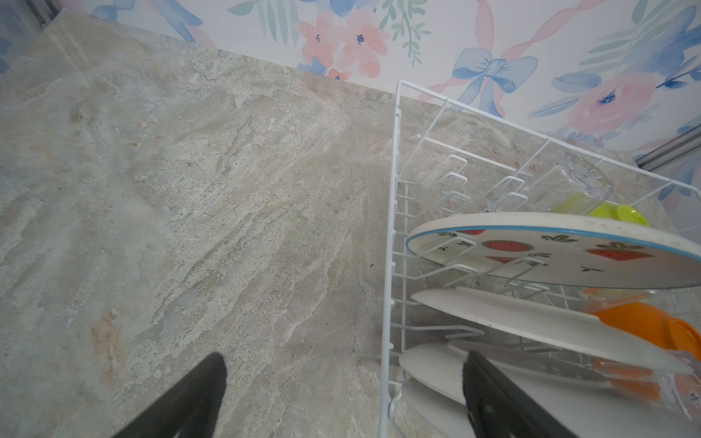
Operator: The dish rack @ (432, 190) is how far from the camera?
Robot: 37.3 cm
Operator: Along the approach vector, what's the offset from the TCP to the plate @ (588, 251)?
Robot: 10.5 cm
Operator: Identify whether the plate @ (588, 251) is left or right of the gripper in the image.
Robot: right
Operator: What lateral correction lines the TCP up with the dish rack @ (432, 190)?
Robot: right: 13.7 cm
